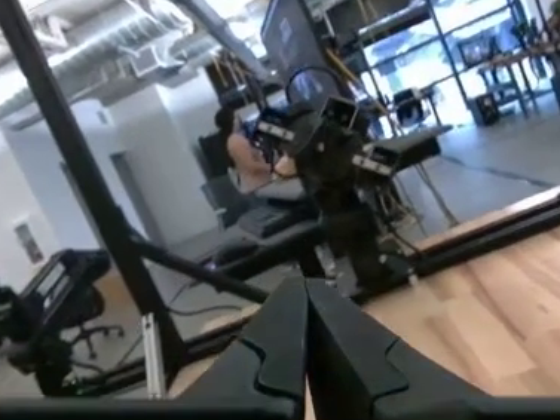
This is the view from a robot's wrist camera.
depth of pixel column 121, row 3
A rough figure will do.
470 centimetres

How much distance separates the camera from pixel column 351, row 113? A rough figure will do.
62 centimetres

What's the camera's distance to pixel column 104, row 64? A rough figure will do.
496 centimetres

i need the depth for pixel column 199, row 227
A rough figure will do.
518 centimetres

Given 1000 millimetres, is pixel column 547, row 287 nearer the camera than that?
Yes

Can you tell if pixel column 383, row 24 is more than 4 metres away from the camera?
Yes

